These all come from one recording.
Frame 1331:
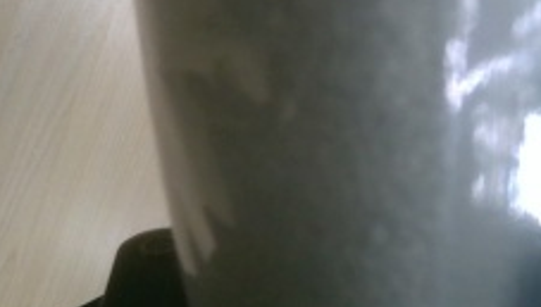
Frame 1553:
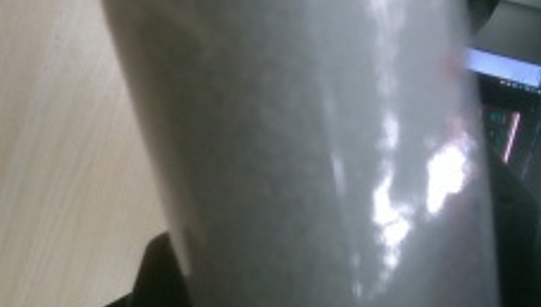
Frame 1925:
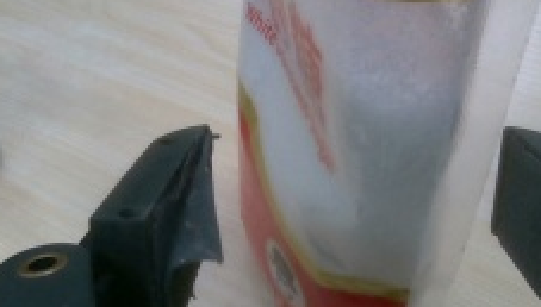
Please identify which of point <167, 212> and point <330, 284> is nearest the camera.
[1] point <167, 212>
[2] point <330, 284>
1
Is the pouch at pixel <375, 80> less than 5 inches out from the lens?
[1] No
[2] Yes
2
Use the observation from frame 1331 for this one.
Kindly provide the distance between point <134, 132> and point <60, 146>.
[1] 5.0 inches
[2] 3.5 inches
2
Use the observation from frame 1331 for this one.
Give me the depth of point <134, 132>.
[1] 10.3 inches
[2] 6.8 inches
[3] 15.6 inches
3
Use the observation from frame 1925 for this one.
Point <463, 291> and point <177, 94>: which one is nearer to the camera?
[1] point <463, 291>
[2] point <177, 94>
1
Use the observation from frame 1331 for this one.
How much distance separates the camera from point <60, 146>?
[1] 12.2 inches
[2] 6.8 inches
1
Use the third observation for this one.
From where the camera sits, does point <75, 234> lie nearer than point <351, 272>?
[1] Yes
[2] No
2
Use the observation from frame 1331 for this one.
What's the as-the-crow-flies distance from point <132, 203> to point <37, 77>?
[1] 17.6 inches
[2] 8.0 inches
2
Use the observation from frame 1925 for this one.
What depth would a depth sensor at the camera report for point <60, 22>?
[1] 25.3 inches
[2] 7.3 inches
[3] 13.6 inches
3
